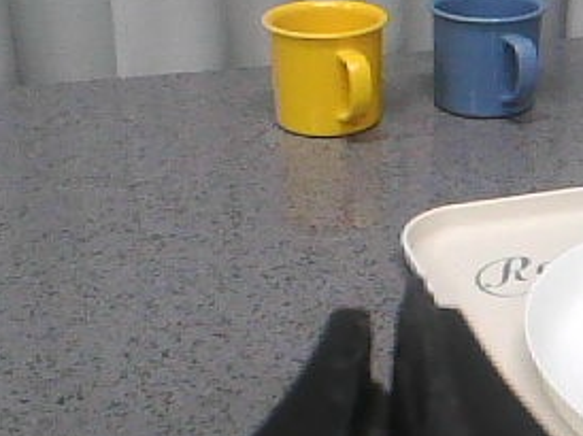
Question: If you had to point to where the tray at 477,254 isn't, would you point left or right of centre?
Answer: Left

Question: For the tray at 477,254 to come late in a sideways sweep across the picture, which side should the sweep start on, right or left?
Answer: Left

